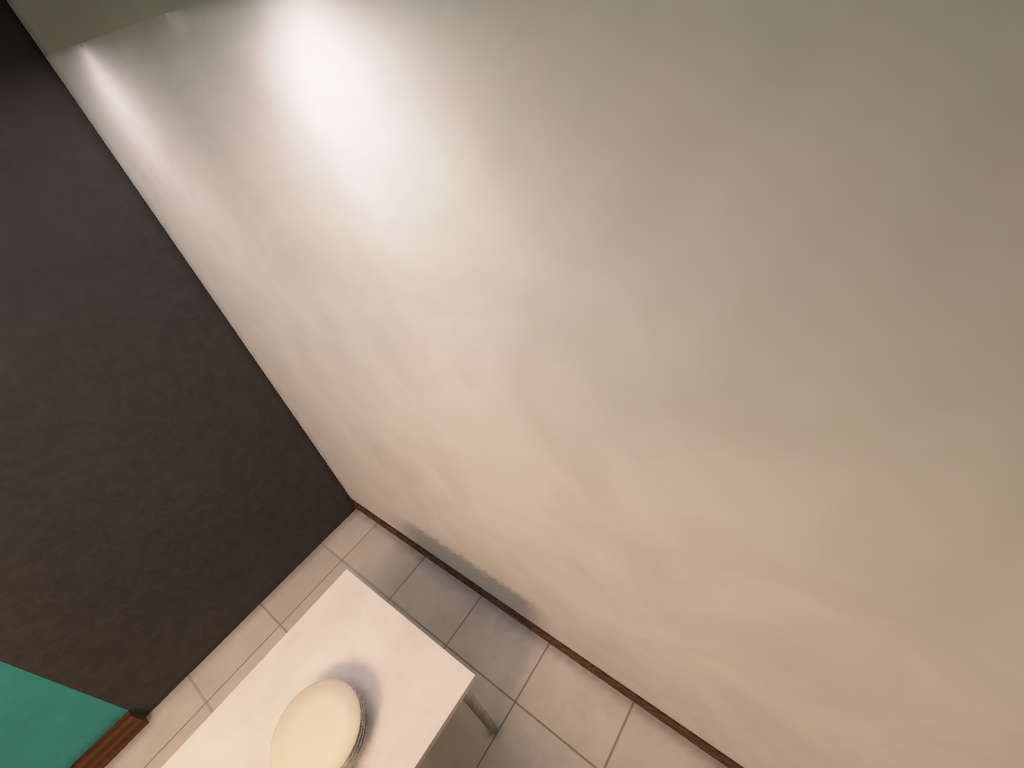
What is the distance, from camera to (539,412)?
39.01 inches

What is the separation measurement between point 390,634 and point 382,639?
0.031 metres

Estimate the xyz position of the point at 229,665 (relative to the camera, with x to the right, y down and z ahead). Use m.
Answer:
(-1.436, 1.431, 2.334)

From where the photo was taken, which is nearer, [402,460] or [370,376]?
[370,376]

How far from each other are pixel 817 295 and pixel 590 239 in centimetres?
28.3

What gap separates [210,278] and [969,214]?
82.52 inches

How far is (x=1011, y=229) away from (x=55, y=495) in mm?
2538

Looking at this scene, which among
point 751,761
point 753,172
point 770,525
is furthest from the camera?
point 751,761

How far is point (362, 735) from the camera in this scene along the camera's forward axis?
4.638ft

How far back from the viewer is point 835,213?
45.3 centimetres

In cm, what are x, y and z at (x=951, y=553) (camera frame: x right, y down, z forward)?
(58.6, 22.6, 61.2)

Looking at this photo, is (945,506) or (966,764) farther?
(966,764)

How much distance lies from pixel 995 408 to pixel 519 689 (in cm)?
210.3

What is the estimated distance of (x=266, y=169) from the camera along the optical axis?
1.032 meters

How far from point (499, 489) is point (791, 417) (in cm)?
90.8

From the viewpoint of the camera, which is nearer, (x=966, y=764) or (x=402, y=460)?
(x=966, y=764)

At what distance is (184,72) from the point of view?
98.3 centimetres

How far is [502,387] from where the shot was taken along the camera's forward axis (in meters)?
1.016

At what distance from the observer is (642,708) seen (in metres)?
1.910

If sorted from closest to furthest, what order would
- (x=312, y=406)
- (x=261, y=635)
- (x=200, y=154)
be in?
1. (x=200, y=154)
2. (x=312, y=406)
3. (x=261, y=635)

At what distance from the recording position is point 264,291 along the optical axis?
4.974 feet

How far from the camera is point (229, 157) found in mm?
1097

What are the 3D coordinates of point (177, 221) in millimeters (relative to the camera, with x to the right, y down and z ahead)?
(-1159, -563, 1592)
